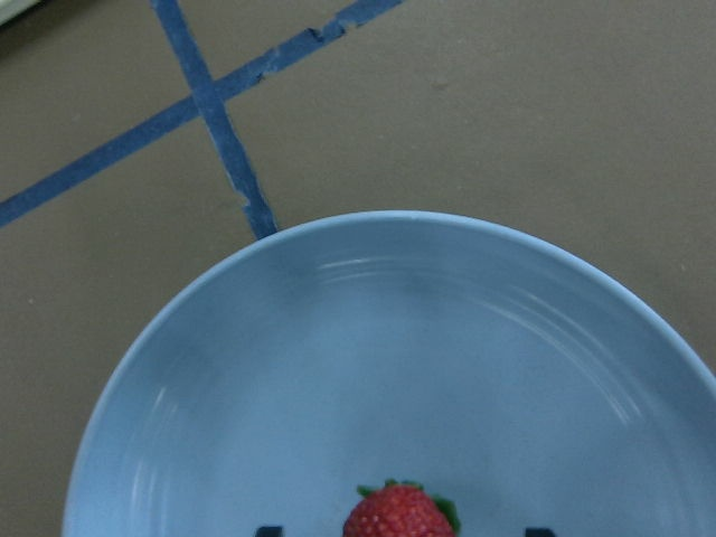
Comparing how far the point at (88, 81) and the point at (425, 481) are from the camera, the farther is the point at (88, 81).
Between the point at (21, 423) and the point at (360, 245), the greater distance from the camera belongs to the point at (21, 423).
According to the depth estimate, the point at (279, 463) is 17 centimeters from the camera.
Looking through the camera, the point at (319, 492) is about 17 centimeters away.
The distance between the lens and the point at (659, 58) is 17 centimeters.
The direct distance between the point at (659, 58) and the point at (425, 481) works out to 16 centimeters.
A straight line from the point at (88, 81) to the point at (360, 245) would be 14 centimeters long.
